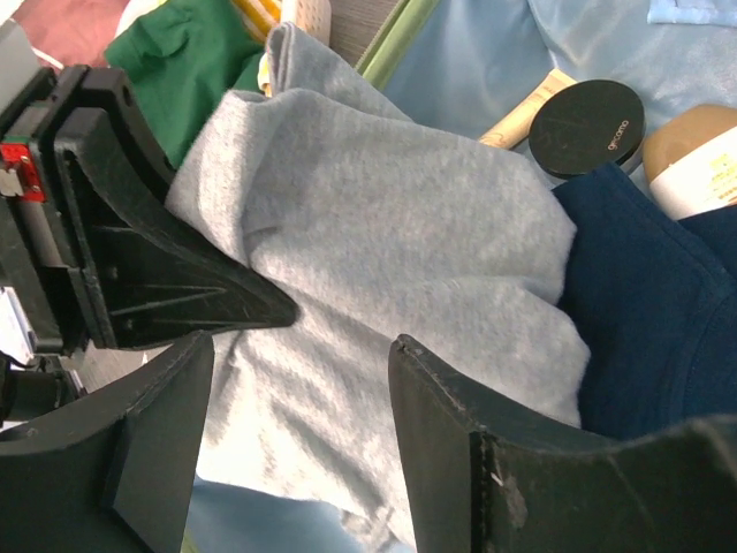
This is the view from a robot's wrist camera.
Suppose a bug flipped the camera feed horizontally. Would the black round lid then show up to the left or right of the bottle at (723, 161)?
Right.
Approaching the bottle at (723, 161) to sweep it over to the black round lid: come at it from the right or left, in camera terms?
Right.
